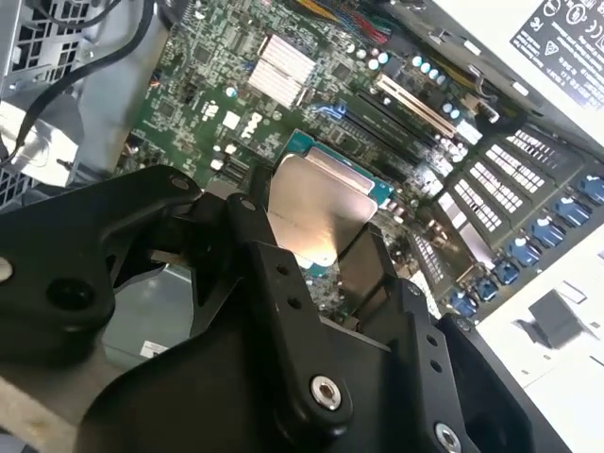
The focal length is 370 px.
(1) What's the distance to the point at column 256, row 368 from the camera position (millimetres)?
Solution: 71 mm
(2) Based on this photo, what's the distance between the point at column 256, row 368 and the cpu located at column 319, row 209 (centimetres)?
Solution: 8.3 cm
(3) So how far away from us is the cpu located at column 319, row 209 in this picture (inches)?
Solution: 5.7 in
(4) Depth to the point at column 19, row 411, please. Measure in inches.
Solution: 2.1 in
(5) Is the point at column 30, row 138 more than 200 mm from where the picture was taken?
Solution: yes
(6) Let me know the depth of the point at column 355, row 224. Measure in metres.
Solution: 0.149 m
